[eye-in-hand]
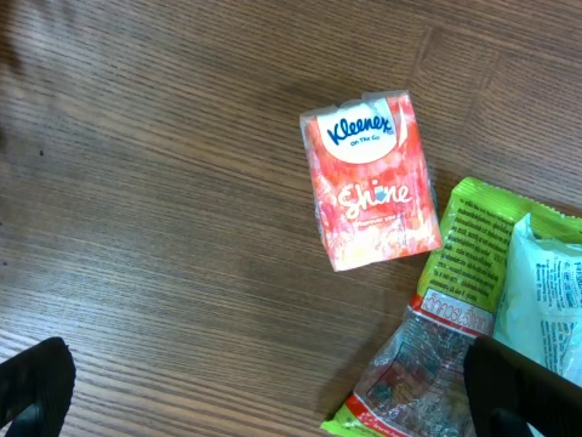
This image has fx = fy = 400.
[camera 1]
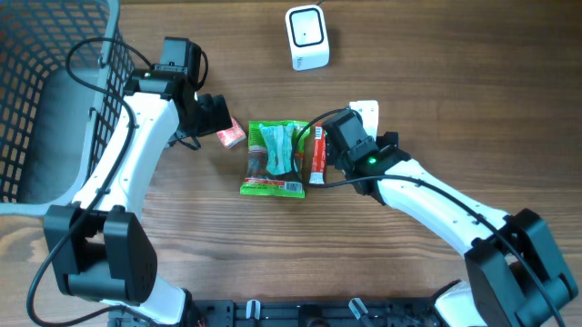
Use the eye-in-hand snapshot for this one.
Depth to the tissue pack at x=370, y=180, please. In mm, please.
176mm
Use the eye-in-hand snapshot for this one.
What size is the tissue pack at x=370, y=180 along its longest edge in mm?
74mm
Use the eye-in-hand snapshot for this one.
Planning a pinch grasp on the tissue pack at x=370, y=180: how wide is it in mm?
52mm
